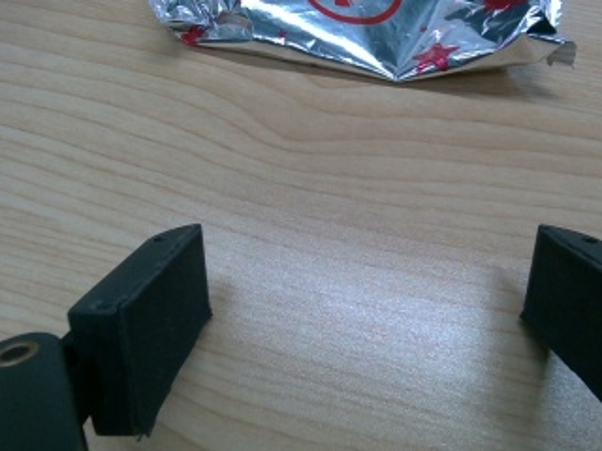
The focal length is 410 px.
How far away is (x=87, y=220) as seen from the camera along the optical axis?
4.70 inches

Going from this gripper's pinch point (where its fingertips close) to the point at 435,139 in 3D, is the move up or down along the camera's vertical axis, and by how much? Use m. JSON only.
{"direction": "up", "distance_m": 0.035}

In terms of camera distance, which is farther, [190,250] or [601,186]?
[601,186]

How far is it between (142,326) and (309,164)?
0.07 m

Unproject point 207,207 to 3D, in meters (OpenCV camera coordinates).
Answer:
(-0.026, -0.005, 0.119)

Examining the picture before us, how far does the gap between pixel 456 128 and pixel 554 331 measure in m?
0.07

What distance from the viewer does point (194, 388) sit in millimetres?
95

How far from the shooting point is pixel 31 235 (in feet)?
0.39

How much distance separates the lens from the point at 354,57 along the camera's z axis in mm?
137

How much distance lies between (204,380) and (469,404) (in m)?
0.06

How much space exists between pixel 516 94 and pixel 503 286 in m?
0.07

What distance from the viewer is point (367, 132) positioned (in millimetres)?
128

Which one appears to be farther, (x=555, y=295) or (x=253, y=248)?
(x=253, y=248)

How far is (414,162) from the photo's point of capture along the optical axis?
0.12 metres

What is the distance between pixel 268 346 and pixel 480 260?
0.194 feet

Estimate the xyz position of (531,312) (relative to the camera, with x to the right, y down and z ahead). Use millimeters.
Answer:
(55, 21, 94)

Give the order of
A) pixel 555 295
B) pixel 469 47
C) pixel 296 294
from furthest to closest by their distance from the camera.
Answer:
pixel 469 47
pixel 296 294
pixel 555 295

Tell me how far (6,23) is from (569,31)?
216 millimetres

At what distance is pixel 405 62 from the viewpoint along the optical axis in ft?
0.44

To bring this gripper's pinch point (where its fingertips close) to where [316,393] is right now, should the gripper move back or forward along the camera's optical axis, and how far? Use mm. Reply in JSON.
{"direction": "back", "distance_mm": 19}

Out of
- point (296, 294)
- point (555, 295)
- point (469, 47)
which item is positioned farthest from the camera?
point (469, 47)

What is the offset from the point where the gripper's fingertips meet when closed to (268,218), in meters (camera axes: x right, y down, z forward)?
(-0.026, -0.010, 0.004)

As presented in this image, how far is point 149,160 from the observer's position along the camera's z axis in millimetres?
128

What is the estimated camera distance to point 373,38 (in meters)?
0.14

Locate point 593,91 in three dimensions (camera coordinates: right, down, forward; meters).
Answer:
(0.099, -0.046, 0.131)

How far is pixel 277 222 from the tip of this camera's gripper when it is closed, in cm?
2.5

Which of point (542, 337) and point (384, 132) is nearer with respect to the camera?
point (542, 337)
